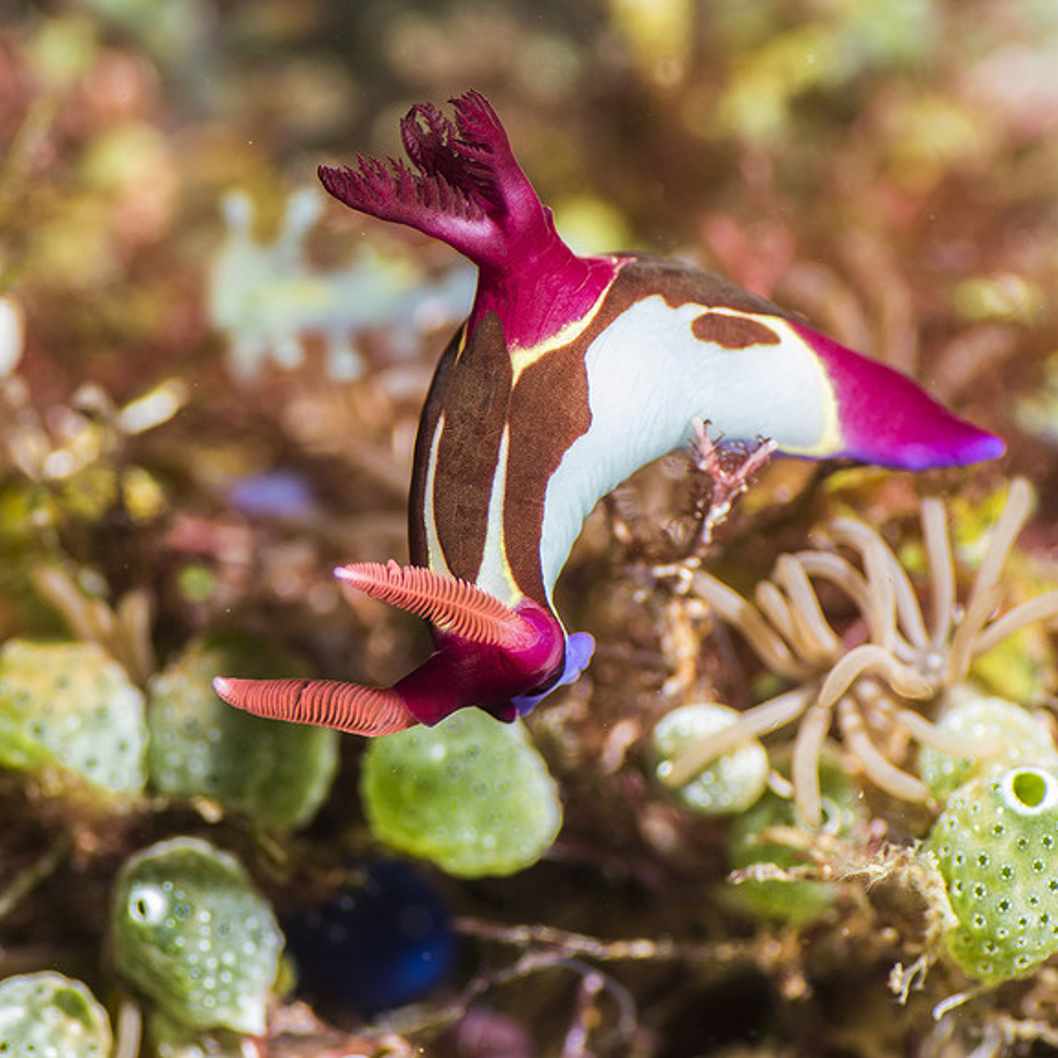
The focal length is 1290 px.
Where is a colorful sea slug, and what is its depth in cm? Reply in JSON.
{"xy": [566, 421], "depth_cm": 5.2}
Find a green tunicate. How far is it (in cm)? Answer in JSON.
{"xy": [1020, 867], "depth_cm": 5.2}
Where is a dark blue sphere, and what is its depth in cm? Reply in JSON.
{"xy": [375, 941], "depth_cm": 6.5}
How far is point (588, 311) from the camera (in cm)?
5.4
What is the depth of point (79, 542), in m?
0.07
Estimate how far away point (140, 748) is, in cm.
6.3
